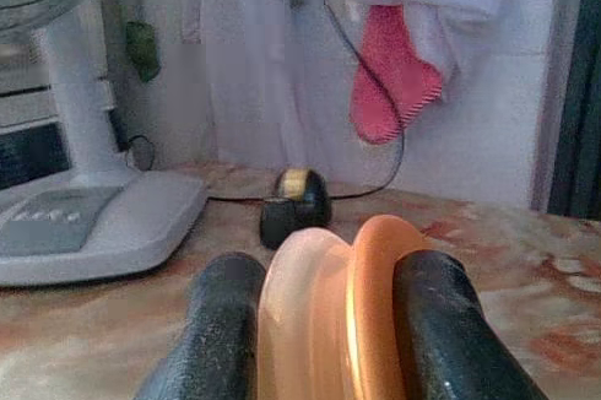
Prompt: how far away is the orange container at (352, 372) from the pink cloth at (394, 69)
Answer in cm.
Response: The distance is about 61.5 centimetres.

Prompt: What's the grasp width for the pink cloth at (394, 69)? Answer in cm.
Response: I'd estimate 11.2 centimetres.

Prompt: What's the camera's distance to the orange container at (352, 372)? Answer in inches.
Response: It's roughly 2.9 inches from the lens.

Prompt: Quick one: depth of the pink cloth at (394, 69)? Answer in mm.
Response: I'd estimate 619 millimetres.

